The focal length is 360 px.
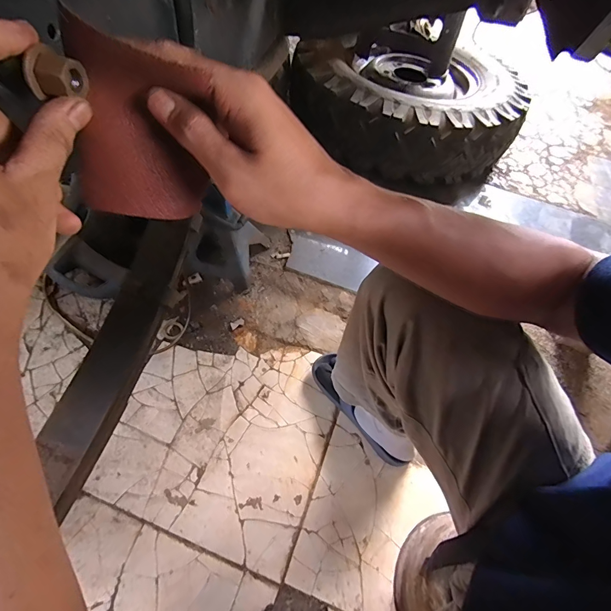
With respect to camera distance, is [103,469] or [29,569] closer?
[29,569]

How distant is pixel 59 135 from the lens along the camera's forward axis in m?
0.17

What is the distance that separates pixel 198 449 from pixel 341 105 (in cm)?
95.7

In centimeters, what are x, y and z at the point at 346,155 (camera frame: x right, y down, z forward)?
(12.4, -45.6, 108.6)

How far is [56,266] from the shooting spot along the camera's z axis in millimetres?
754

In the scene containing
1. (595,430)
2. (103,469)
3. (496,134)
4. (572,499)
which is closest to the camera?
(572,499)

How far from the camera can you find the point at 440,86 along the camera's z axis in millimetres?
1199

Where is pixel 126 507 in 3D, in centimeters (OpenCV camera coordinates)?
(-30.1, 34.1, 60.3)

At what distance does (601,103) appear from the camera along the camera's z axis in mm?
1648

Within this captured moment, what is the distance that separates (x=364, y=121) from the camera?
1.00 metres

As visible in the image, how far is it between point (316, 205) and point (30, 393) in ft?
2.44

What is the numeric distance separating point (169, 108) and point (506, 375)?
325 millimetres

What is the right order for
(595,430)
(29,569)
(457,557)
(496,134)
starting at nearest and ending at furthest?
(29,569) < (457,557) < (595,430) < (496,134)

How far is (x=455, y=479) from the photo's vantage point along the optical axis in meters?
0.40

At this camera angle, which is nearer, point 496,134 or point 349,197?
point 349,197

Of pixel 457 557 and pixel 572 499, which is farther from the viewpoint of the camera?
pixel 457 557

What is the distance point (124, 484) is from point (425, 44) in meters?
1.45

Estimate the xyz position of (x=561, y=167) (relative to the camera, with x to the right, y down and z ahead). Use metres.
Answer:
(0.920, -0.495, 1.286)

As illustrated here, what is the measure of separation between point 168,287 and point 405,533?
1.853 feet

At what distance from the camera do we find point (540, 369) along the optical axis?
323 mm

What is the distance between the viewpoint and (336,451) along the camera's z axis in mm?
680

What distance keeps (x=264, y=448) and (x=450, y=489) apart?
357mm

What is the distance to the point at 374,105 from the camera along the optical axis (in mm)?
982
